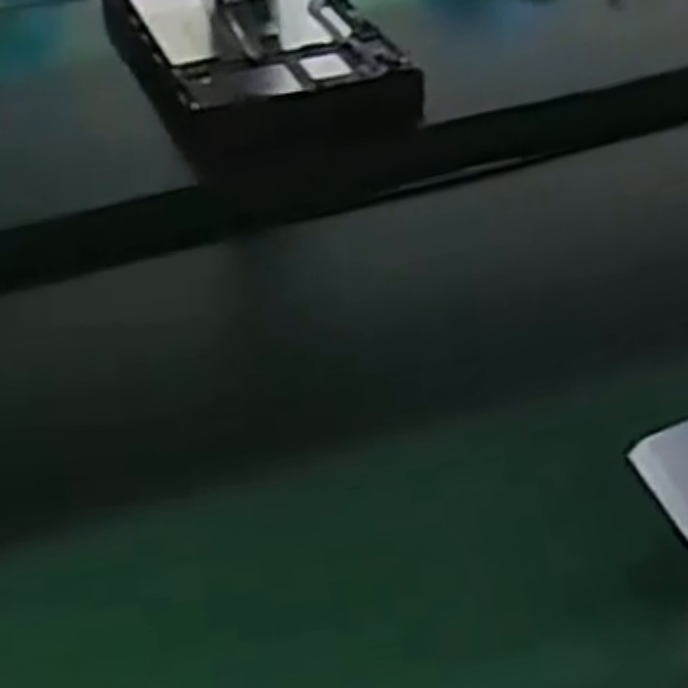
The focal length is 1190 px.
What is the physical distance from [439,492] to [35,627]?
178 mm

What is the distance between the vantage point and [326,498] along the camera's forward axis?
522 millimetres

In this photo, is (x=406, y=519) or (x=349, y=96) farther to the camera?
(x=349, y=96)

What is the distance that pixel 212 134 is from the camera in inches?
29.21

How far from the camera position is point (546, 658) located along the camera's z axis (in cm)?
48.6

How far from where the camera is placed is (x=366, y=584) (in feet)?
1.670

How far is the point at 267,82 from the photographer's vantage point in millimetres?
754

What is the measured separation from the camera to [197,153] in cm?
74.7

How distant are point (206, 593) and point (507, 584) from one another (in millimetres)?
125

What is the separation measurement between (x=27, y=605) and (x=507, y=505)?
0.671 ft

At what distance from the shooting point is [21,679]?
47.4cm

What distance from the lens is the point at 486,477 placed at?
1.680ft

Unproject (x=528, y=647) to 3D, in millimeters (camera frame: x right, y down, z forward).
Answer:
(73, 121, 489)

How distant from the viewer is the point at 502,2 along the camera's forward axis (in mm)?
1581

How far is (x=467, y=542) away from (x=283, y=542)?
7.8 centimetres

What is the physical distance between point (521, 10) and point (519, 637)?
45.87 inches

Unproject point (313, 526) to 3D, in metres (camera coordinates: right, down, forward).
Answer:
(-0.014, 0.079, 0.518)

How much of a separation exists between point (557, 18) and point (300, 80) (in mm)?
743

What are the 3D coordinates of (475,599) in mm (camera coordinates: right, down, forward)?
(53, 105, 501)
